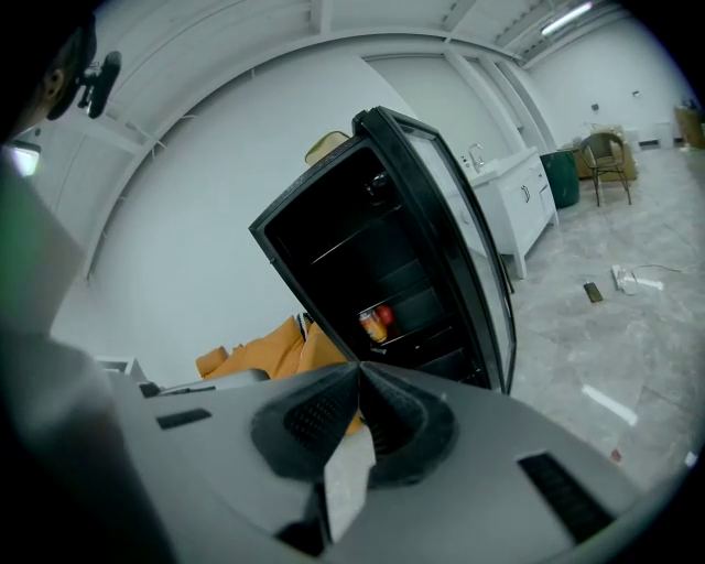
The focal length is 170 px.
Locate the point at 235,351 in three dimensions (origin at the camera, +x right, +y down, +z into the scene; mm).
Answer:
(-863, 496, 956)

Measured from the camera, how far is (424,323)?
2.330 ft

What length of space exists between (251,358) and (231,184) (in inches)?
46.50

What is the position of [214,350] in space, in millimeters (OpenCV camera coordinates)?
(-1135, 549, 1009)

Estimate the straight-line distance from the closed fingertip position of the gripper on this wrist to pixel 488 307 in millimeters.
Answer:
341

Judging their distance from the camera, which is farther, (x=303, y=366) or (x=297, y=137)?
(x=297, y=137)

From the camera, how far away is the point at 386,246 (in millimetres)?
619

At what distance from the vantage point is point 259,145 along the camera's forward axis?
87.4 centimetres

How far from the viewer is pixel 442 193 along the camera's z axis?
0.243 m

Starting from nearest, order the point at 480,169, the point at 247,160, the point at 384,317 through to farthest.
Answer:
the point at 384,317, the point at 247,160, the point at 480,169

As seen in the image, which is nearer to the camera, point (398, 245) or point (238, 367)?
point (398, 245)

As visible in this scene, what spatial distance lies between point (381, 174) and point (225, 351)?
4.965 feet

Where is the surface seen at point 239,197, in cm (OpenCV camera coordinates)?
(-80.3, -56.4, 91.4)

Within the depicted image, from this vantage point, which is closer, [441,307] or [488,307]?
[488,307]

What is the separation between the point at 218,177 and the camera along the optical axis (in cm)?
86.0

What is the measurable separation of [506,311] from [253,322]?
57.25 inches

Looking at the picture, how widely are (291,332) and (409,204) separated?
98.7 cm

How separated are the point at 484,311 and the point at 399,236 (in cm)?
39.6

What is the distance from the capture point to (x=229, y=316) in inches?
39.88

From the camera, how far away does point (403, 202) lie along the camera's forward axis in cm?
31.5

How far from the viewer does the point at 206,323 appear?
98.4 cm

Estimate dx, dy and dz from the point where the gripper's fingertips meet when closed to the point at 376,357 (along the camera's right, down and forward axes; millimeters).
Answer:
(66, 203, 420)

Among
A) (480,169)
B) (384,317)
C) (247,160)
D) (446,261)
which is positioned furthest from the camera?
(480,169)

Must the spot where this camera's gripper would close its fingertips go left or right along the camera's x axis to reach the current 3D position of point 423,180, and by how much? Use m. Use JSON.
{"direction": "right", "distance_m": 0.113}

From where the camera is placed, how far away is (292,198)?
32.6cm

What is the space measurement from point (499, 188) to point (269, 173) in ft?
4.827

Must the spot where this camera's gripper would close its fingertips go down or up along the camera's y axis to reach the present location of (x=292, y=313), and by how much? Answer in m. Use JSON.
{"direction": "down", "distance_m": 0.170}
